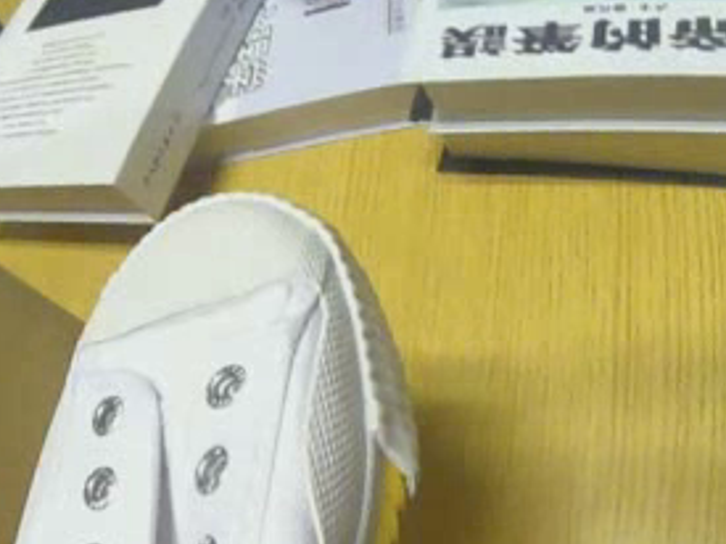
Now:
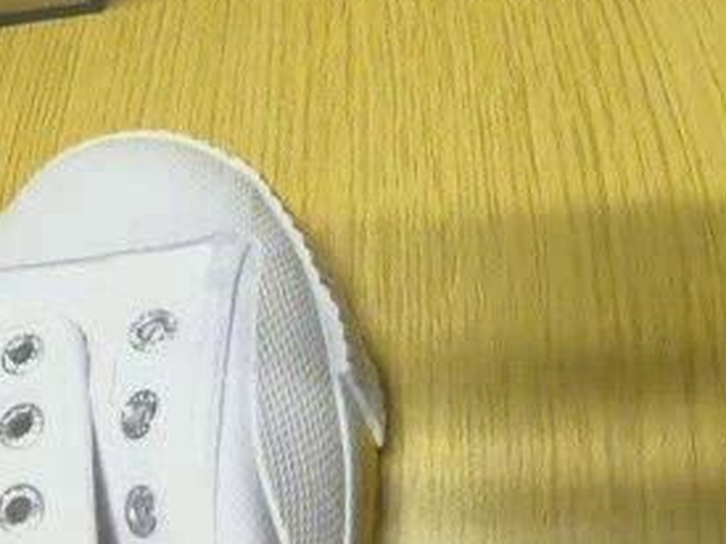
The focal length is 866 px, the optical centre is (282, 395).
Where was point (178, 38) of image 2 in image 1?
out of view
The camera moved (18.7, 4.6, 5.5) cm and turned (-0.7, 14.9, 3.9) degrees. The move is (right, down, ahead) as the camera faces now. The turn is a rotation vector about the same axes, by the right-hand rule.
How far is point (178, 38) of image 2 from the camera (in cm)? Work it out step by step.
Match in image 1: out of view, so can't triangulate
Depth by eye ≈ 24.5 cm
